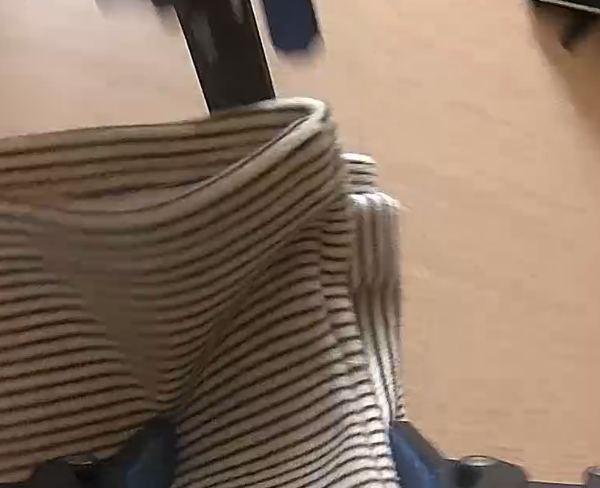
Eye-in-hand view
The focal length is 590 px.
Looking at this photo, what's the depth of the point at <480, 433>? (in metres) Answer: Maybe 0.246 metres.
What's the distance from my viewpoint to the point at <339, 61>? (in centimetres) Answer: The camera is 26.4 centimetres from the point at <339, 61>.
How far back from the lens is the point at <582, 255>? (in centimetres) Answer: Depth: 29.2 centimetres.
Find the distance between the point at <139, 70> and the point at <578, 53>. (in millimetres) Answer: About 263 millimetres apart.
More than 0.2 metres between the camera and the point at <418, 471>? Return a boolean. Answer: false
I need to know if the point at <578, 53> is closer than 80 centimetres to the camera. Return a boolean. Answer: true
